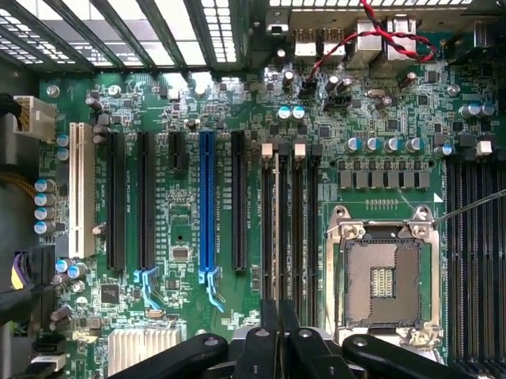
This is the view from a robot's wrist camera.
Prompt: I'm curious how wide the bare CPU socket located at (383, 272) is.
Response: 4.8 centimeters

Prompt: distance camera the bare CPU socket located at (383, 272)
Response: 20.6 centimeters

